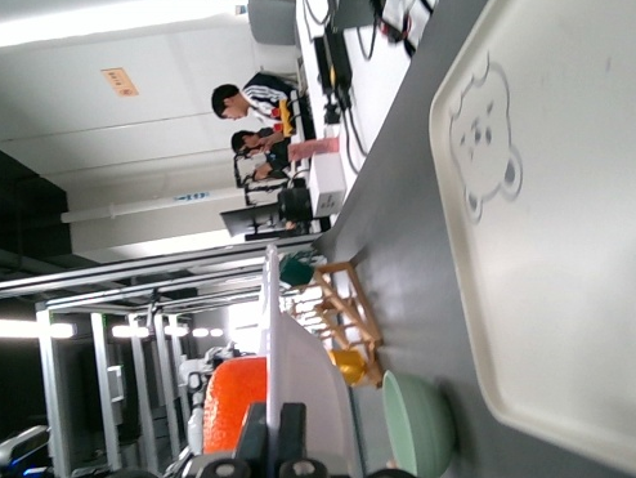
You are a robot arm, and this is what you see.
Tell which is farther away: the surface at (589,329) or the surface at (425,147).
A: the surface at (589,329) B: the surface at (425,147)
B
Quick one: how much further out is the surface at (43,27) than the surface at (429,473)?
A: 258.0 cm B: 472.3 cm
A
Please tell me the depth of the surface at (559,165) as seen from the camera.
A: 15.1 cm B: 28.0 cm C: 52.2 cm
B
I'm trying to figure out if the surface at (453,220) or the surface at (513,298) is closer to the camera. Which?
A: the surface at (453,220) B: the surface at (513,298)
B
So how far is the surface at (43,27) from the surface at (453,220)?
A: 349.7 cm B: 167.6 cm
A
